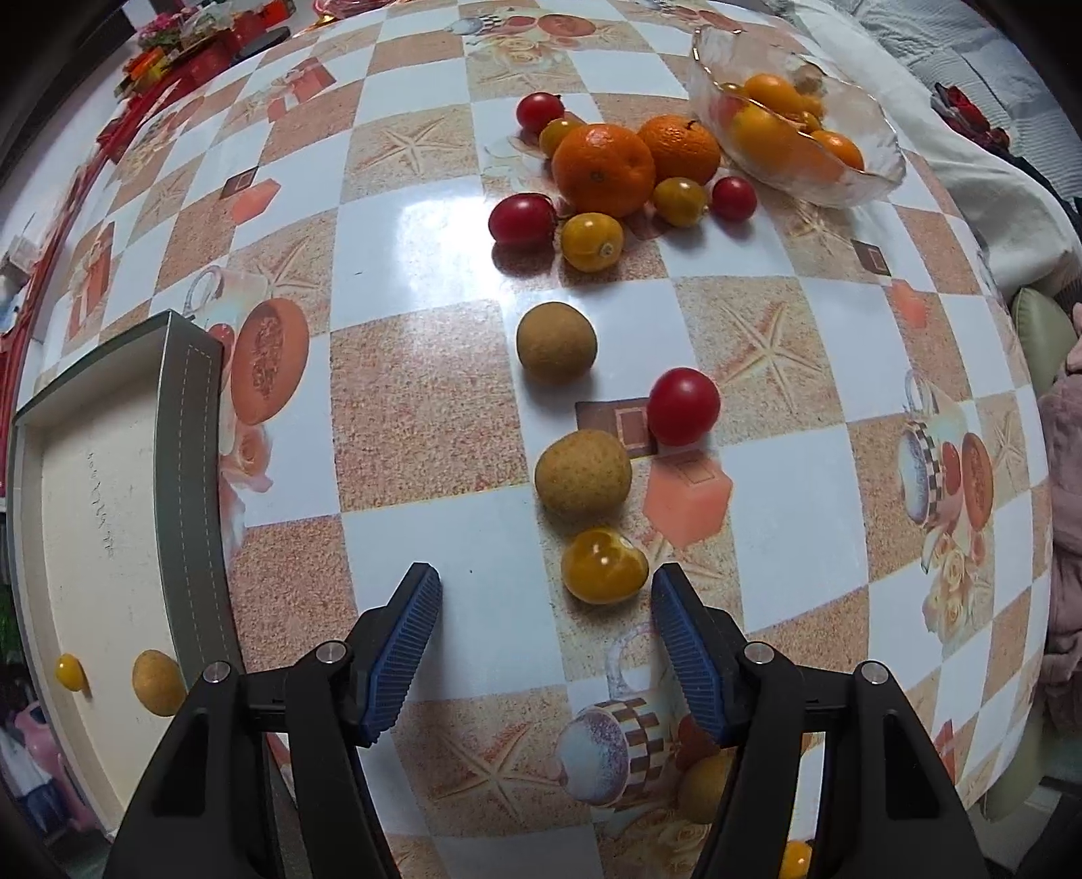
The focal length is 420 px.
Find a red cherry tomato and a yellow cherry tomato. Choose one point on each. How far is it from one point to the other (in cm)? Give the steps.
Red cherry tomato: at (685, 401), depth ≈ 11.6 cm
Yellow cherry tomato: at (602, 568), depth ≈ 10.8 cm
Gap in the image plane ≈ 5.3 cm
Depth gap = 11.6 - 10.8 = 0.8 cm
Straight-line distance = √(gap in the image plane² + depth gap²) = √(5.3² + 0.8²) = 5.4 cm
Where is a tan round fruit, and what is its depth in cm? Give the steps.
Position in the image: (583, 474)
Edge pixels: (537, 493), (628, 457)
Apparent size = √((628 - 537)² + (493 - 457)²) = 98 px
Physical size ≈ 2.7 cm
Depth = focal length · physical size / apparent size = 420 · 2.7 / 98 = 11.6 cm
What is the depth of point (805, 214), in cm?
15.2
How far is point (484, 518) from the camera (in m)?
0.13
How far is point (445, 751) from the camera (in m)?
0.12
